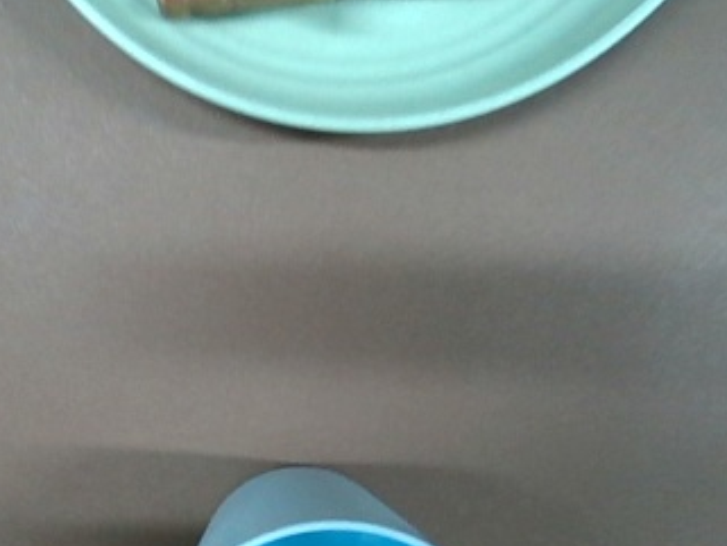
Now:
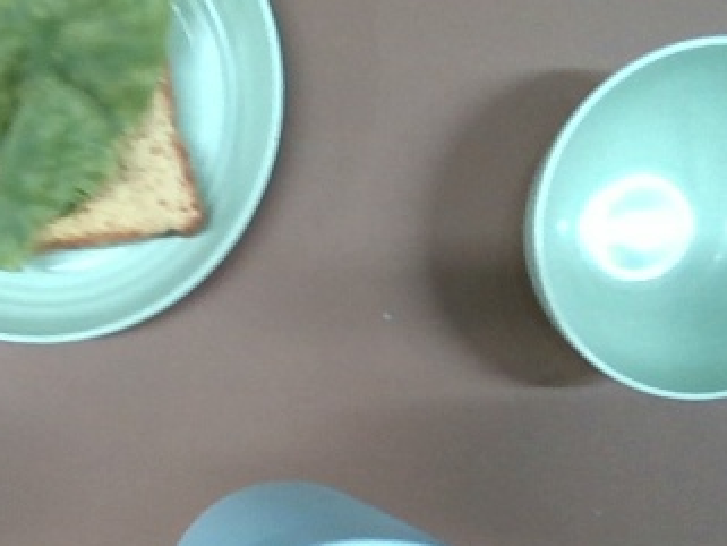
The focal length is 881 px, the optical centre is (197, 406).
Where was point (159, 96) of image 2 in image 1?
out of view
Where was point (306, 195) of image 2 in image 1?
out of view
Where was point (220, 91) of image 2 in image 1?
out of view
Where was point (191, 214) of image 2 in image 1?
out of view
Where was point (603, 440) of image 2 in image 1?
out of view
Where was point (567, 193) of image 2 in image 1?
out of view
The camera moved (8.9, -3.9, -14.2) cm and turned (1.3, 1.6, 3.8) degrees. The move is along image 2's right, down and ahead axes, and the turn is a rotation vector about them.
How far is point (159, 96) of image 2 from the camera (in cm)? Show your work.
In image 1: out of view, so can't triangulate
Depth: about 34.8 cm
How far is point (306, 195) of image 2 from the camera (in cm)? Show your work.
In image 1: out of view, so can't triangulate
Depth: about 37.8 cm
